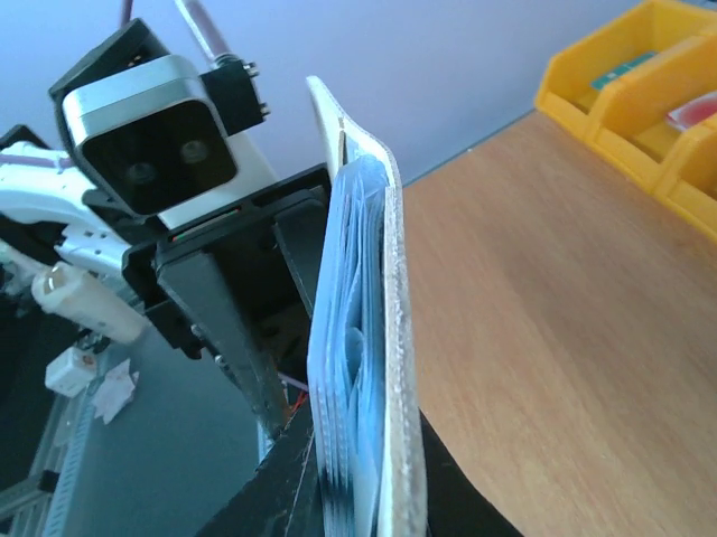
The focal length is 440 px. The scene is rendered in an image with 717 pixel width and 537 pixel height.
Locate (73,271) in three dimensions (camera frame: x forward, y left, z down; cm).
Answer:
(70.0, 45.2, 1.0)

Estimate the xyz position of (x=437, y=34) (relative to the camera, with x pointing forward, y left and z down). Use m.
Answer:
(0.625, -0.117, -0.331)

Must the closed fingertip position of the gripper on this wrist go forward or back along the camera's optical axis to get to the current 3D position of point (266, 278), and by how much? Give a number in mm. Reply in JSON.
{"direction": "forward", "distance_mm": 97}

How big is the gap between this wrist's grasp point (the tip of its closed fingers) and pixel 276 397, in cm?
5.6

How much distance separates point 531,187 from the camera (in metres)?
0.567

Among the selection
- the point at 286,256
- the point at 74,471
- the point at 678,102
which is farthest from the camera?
the point at 74,471

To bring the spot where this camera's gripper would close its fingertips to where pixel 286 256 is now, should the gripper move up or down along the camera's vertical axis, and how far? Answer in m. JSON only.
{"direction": "up", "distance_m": 0.037}

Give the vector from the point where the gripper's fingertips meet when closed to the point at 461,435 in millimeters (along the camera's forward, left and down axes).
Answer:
(326, -101, 130)

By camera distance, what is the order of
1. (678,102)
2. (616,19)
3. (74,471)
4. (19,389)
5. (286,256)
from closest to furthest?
1. (286,256)
2. (678,102)
3. (616,19)
4. (74,471)
5. (19,389)

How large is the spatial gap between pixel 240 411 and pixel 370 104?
48.2 centimetres

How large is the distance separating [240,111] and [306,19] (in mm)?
501

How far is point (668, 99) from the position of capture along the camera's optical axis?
0.501 m

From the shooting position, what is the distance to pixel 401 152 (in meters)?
0.743

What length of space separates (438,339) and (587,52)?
1.403 ft

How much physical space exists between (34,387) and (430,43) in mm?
3101

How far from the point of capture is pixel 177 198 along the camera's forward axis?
15.7 centimetres

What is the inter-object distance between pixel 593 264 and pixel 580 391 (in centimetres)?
14.1

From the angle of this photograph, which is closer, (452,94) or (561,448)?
(561,448)

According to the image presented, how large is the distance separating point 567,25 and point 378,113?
0.309 m

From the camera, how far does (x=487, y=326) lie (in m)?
0.478

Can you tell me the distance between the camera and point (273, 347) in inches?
8.30

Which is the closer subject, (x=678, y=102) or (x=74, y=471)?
(x=678, y=102)

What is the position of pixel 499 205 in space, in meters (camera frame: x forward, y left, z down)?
(0.576, -0.188, -0.079)

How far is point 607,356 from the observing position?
39.9 centimetres

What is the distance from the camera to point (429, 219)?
624 mm

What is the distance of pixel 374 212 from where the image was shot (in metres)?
0.082

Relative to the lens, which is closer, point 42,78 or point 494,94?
point 42,78
